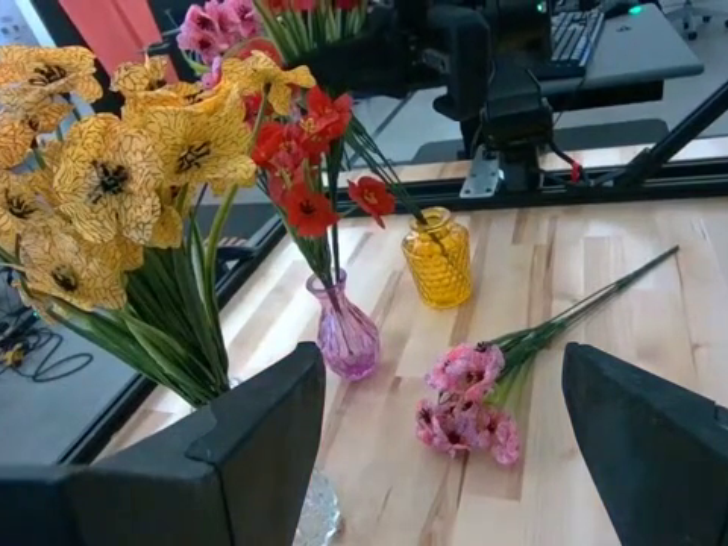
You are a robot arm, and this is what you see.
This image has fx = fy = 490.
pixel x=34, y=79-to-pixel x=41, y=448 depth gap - 165.5cm
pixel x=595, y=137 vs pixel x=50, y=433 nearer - Pixel x=595, y=137
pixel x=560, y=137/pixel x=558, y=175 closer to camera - Pixel x=558, y=175
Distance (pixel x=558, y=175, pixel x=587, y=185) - 5.3cm
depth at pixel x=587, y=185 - 63.5cm
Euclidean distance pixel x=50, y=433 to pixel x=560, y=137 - 198.7cm
